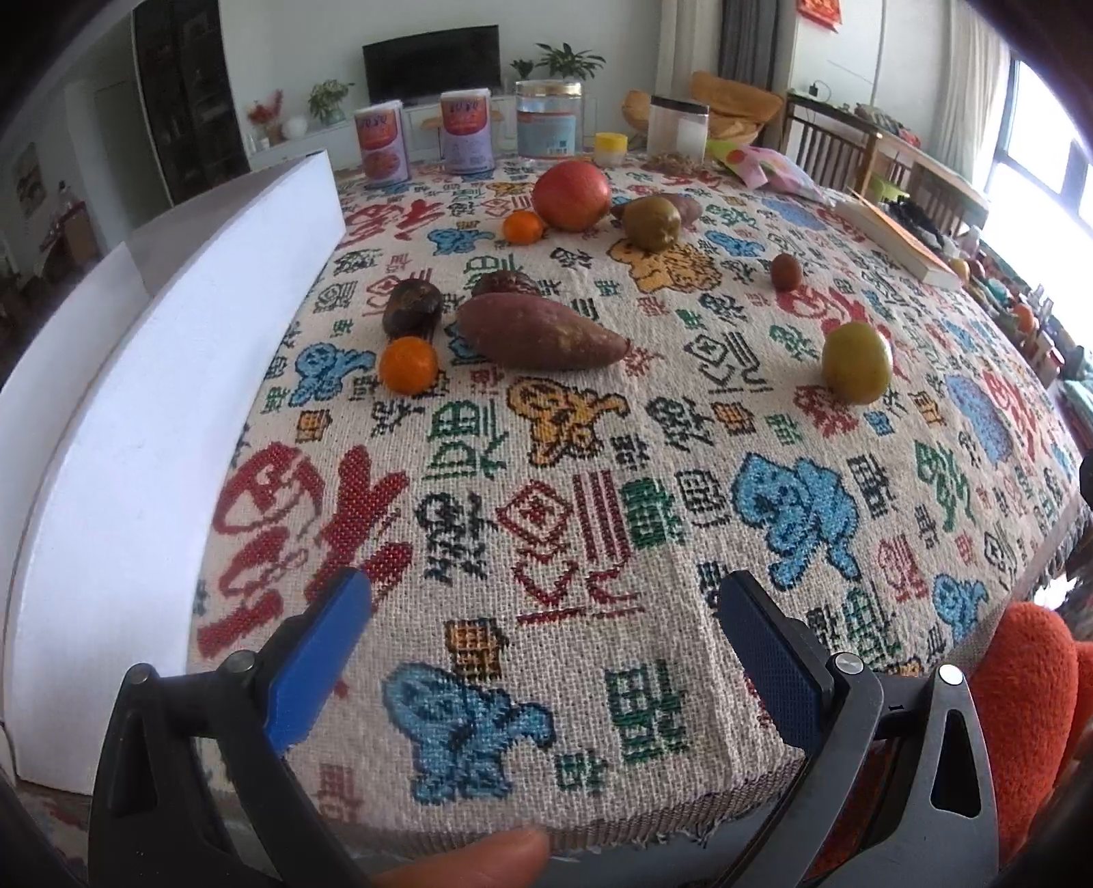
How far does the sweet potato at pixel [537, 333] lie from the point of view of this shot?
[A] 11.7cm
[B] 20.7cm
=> B
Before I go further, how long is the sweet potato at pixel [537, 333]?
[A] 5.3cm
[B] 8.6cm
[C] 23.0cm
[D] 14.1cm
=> B
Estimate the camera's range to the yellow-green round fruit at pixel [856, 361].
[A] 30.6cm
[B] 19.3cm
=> B
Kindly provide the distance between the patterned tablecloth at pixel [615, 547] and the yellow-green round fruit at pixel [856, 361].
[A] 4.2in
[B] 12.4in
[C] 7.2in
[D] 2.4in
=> C
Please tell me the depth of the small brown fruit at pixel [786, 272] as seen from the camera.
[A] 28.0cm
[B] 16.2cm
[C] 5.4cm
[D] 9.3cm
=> A
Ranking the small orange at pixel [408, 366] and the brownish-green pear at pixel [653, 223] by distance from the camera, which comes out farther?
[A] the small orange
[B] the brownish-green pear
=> B
